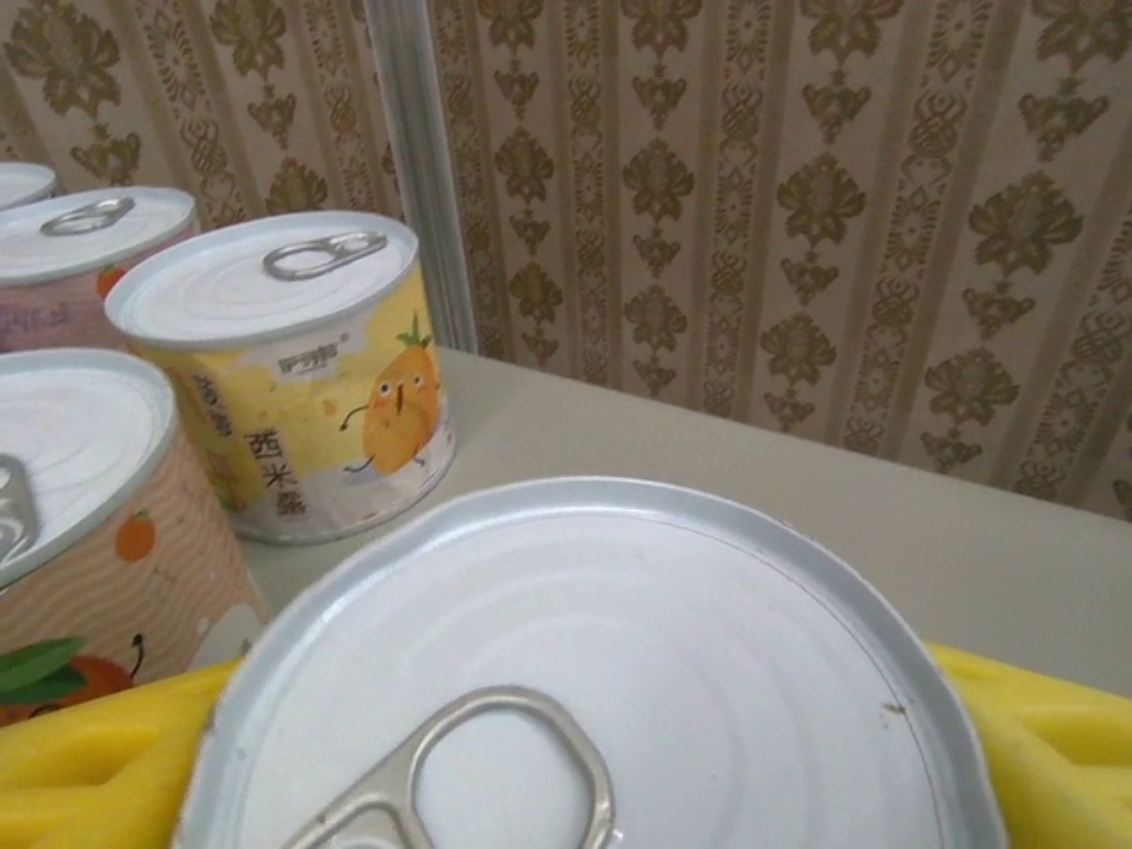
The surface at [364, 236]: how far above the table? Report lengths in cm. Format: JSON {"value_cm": 6.0}
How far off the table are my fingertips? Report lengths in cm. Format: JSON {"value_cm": 4.6}
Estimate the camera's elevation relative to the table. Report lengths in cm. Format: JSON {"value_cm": 13.0}
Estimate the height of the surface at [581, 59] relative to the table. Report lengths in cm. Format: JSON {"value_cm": 2.5}
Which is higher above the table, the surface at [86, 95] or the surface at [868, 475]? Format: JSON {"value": "surface at [86, 95]"}
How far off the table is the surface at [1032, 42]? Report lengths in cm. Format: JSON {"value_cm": 4.4}
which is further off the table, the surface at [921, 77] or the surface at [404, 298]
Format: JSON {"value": "surface at [404, 298]"}
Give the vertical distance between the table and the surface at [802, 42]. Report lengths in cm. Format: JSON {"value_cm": 4.2}
